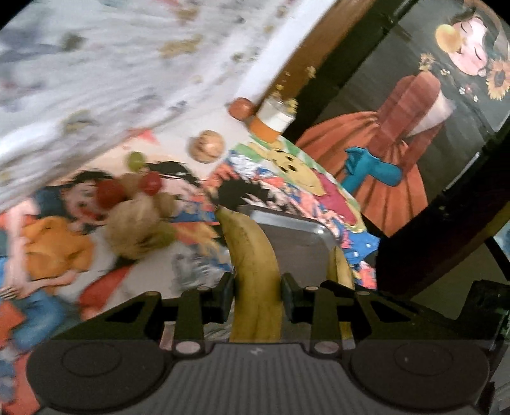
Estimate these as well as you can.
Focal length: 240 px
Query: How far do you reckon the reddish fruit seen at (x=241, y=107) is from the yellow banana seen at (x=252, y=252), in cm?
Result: 50.9 cm
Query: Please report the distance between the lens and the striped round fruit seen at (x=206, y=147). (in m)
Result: 0.337 m
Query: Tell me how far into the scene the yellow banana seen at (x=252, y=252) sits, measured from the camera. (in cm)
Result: 14.4 cm
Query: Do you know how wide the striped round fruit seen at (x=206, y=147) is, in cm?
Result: 5.8 cm
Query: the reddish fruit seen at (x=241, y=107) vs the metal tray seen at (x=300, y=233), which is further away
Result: the reddish fruit
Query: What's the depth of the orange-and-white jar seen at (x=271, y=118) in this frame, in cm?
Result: 52.3 cm
